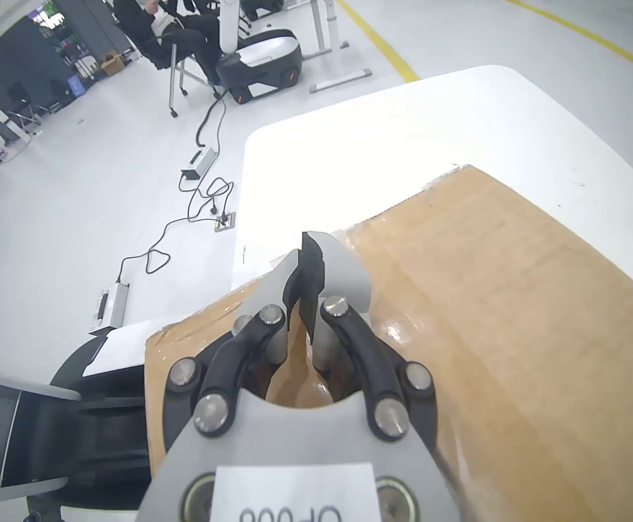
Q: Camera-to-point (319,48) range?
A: Around 1.942 m
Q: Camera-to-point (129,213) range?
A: Around 1.480 m
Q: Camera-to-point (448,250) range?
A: Around 0.120 m
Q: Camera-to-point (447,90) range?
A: Around 0.445 m
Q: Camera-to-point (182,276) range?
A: Around 1.141 m
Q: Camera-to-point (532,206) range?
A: Around 0.122 m
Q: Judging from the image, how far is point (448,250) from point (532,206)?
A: Around 0.054 m
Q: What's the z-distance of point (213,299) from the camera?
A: Around 1.042 m
